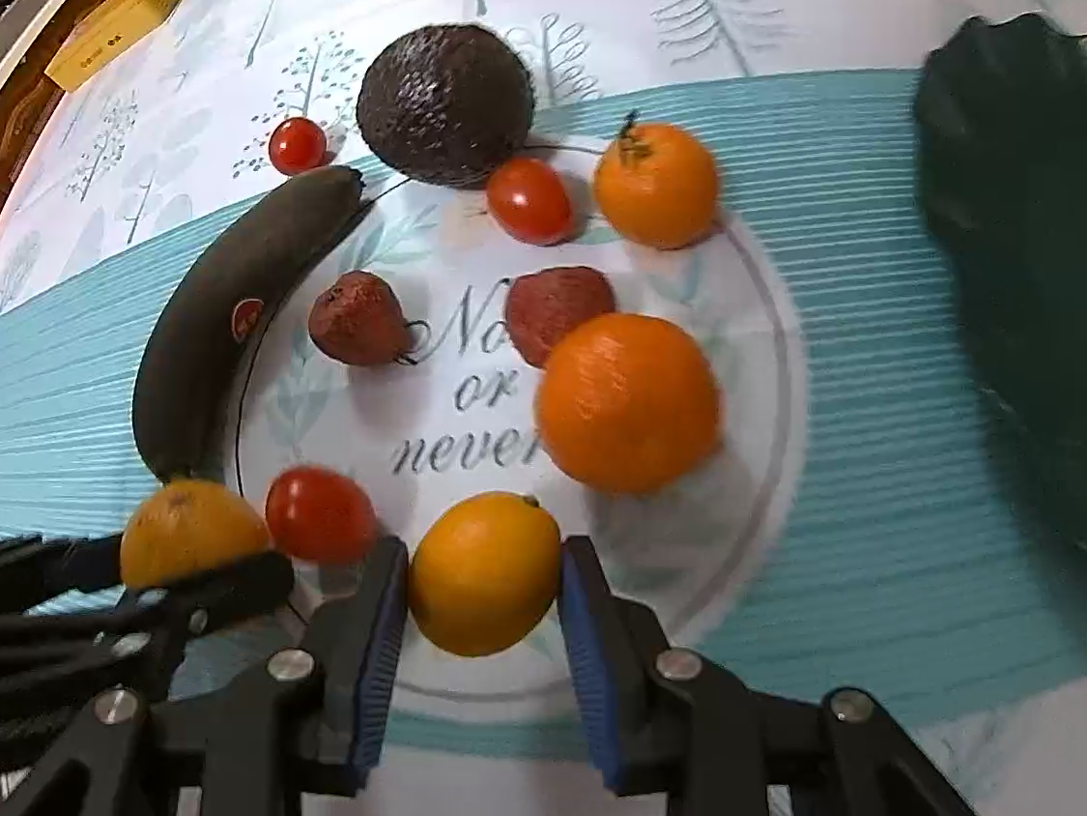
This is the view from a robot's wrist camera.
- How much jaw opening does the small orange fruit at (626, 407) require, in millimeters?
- 44 millimeters
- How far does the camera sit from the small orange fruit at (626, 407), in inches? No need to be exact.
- 5 inches
